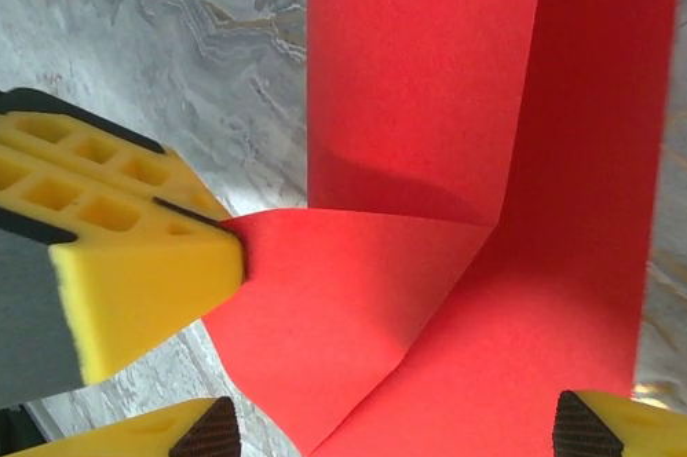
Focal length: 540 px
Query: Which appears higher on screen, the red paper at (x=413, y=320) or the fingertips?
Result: In the shot, the red paper at (x=413, y=320) appears higher than the fingertips.
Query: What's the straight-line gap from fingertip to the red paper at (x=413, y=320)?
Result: The Euclidean distance from the gripper fingertips to the red paper at (x=413, y=320) is 1.5 in.
